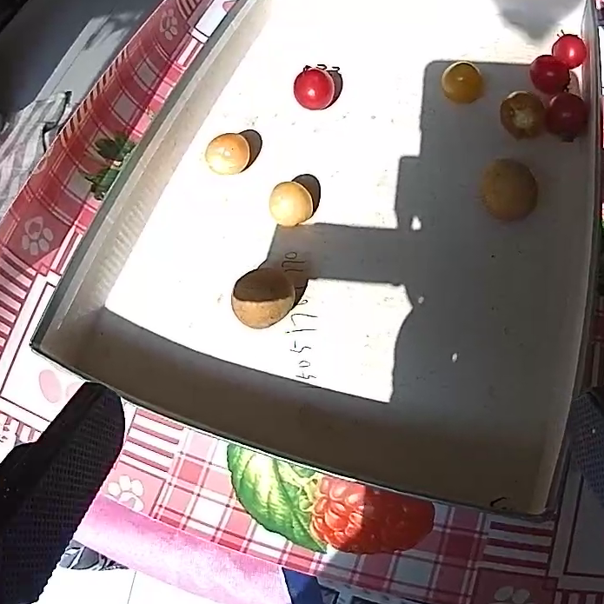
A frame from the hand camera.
Input: how wide the brown fruit at [262, 296] is (m)?
Output: 0.026
Input: I want to know how far the red tomato at [567, 49] is from the camera. Answer in m.
Output: 0.266
Input: What's the distance from my viewpoint to the shallow white rectangular tray (m)?
Output: 0.202
Input: Using depth, how far is the red tomato at [567, 49] from the shallow white rectangular tray at [427, 359] (m)?
Output: 0.187
